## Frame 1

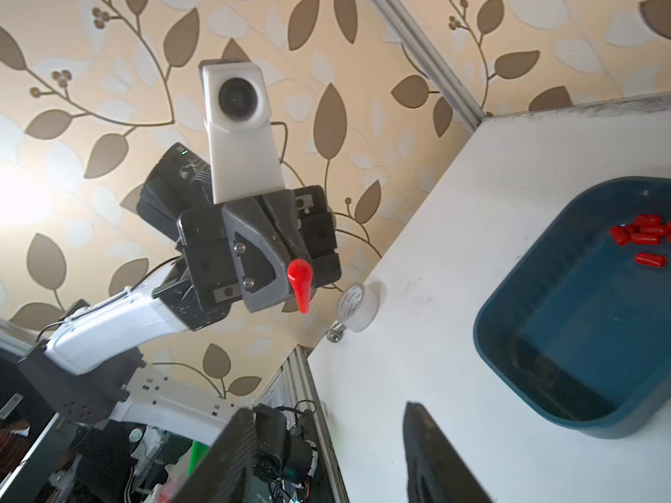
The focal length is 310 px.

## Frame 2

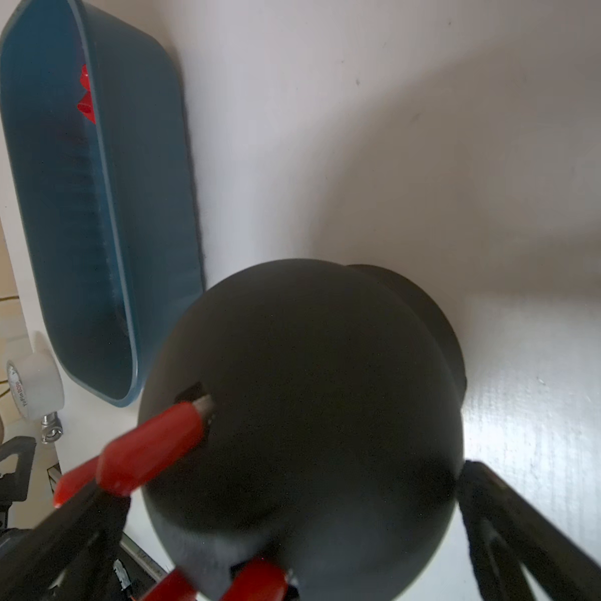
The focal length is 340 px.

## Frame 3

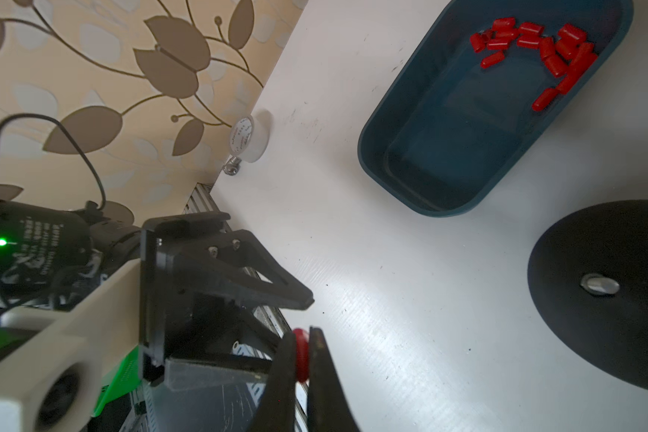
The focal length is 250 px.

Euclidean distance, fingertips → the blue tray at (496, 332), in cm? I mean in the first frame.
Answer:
36.8 cm
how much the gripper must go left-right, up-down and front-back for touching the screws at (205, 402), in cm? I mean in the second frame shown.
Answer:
left: 2.3 cm / up: 2.3 cm / forward: 0.6 cm
